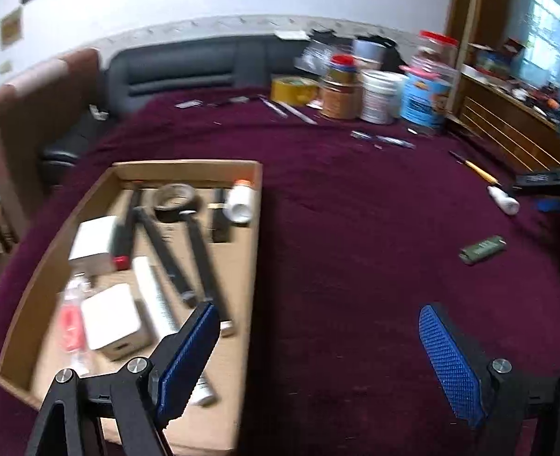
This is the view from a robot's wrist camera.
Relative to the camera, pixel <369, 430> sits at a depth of 146 millimeters.
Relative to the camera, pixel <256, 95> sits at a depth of 643 millimeters.
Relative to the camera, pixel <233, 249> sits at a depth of 267 millimeters.
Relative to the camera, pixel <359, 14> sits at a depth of 1323 millimeters.
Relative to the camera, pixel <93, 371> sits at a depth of 164 millimeters.
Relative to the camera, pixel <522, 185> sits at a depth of 251 millimeters.
